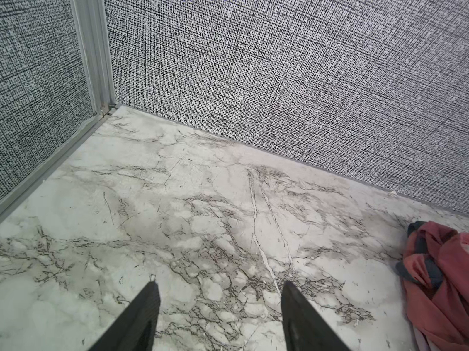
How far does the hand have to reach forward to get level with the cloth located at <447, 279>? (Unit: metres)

About 0.14 metres.

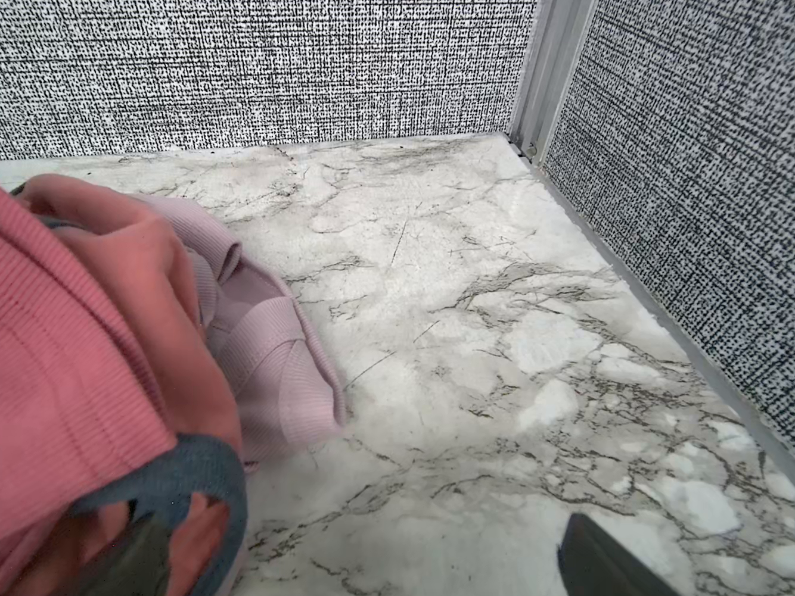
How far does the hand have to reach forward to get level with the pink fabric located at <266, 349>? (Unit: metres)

About 0.09 metres.

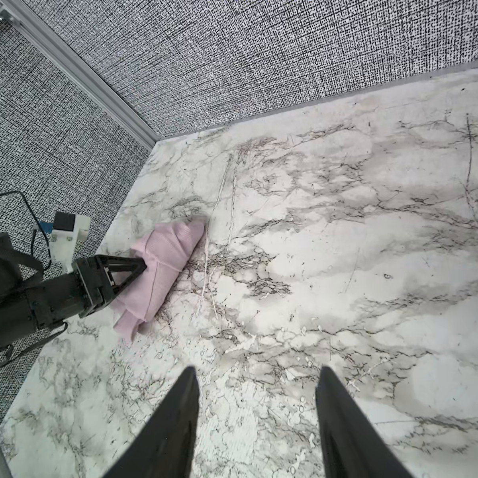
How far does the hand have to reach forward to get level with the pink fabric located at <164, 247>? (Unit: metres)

About 0.32 metres.

